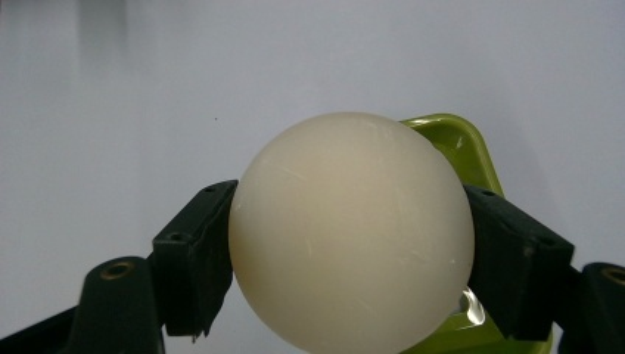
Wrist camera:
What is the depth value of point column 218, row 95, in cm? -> It's about 23.2 cm away.
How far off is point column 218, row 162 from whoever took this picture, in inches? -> Maybe 8.5 in.
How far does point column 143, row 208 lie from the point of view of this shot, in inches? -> 8.3 in from the camera.
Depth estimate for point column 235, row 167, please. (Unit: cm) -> It's 21.4 cm away.
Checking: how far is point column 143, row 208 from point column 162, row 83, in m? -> That's roughly 0.096 m.
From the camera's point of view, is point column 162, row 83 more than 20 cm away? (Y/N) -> Y
